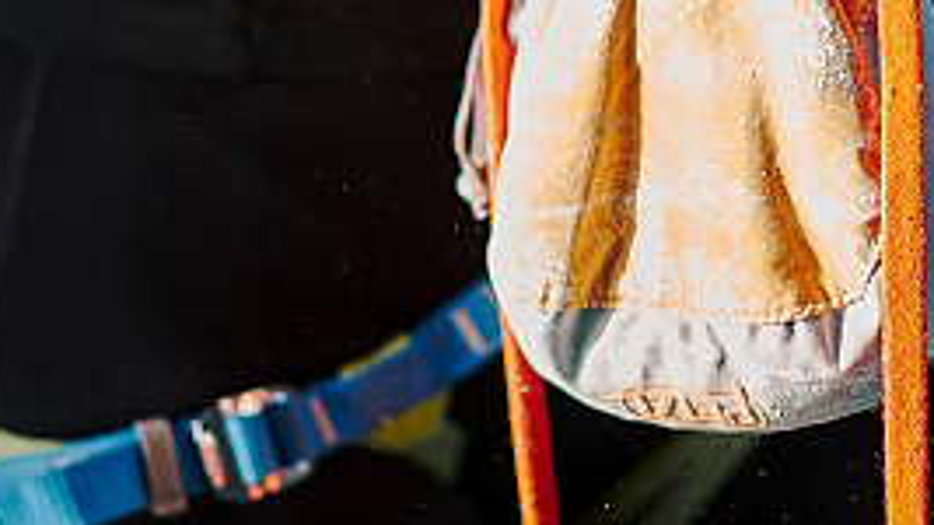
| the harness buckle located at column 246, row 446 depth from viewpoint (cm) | 82 |
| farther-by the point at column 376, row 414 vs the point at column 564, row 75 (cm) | 17 |
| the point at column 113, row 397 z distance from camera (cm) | 83 |
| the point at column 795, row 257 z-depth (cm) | 65 |
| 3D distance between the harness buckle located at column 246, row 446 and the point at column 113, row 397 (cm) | 5 |
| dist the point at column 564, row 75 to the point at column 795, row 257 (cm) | 7 |
